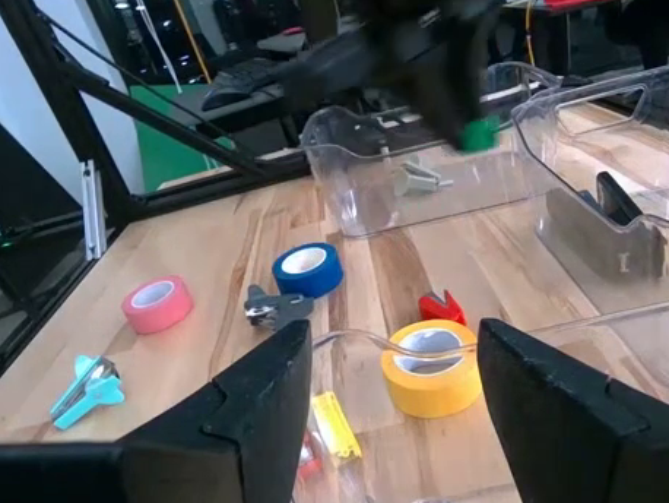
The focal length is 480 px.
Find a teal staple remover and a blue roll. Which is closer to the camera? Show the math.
Teal staple remover: at (92, 389), depth ≈ 35.6 cm
Blue roll: at (307, 268), depth ≈ 43.9 cm
Compare the depths: 35.6 < 43.9
Answer: teal staple remover
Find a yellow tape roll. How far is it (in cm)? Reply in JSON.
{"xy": [433, 386], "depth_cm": 26.6}
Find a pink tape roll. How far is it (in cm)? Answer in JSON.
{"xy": [158, 304], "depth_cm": 43.0}
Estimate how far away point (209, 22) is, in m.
3.32
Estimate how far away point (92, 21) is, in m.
3.27
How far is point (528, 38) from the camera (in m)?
2.63
